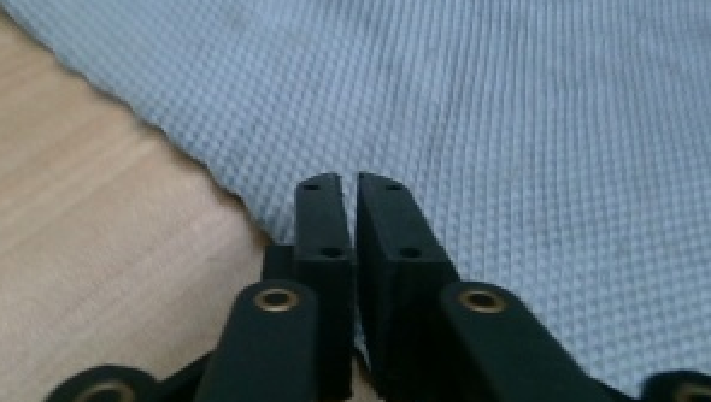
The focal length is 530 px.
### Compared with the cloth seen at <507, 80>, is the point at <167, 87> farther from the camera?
nope

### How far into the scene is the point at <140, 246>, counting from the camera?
It's about 13.7 centimetres away.

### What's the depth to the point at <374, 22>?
Somewhere near 19.5 centimetres.

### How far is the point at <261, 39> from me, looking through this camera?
It's about 18.1 centimetres away.

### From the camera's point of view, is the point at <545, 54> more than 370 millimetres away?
nope

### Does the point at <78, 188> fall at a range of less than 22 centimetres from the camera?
yep

